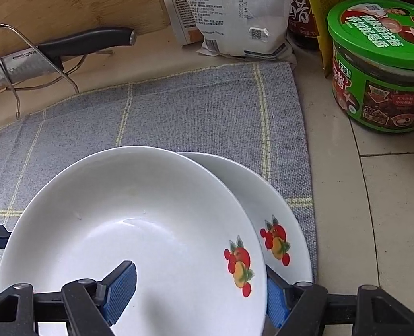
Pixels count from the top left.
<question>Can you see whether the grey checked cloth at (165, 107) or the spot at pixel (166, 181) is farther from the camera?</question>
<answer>grey checked cloth at (165, 107)</answer>
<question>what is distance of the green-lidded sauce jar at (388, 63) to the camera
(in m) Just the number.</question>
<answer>0.158</answer>
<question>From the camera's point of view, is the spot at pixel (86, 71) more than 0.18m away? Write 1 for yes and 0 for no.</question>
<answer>1</answer>
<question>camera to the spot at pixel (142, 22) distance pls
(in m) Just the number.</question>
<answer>0.291</answer>
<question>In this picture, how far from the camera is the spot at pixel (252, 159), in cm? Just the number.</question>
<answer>23.3</answer>
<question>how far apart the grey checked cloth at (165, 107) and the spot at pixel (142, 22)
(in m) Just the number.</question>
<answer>0.101</answer>
